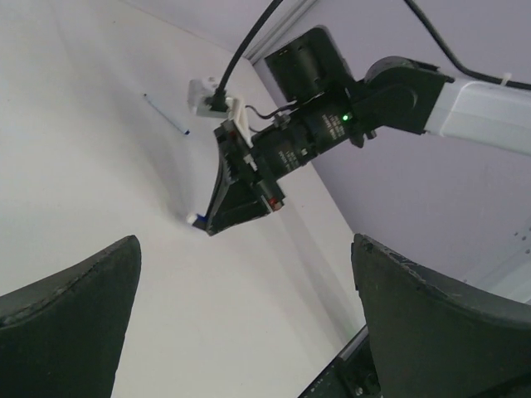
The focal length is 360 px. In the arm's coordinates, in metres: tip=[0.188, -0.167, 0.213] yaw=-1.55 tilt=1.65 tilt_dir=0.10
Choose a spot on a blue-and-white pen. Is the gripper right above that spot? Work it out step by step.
Blue-and-white pen: at (171, 119)
Where the gripper would land: (49, 377)
Offset right in the picture ~ 0.032 m
Offset up in the picture ~ 0.383 m
Picture right, in the arm's axes = (cos(yaw), sin(yaw)) = (cos(-1.55), sin(-1.55)) = (0.021, -1.000)
Picture up, in the arm's axes = (-sin(yaw), cos(yaw)) = (1.000, 0.021)
Move = offset right * picture right + offset up * picture up = 0.032 * (0.021, -1.000) + 0.383 * (1.000, 0.021) = (0.384, -0.024) m
New position = tip + move = (0.188, -0.167) + (0.384, -0.024) = (0.572, -0.191) m
Distance to move = sqrt(0.384**2 + (-0.024)**2) = 0.385 m
Lined up (within 0.02 m)? 0.385 >= 0.02, so no
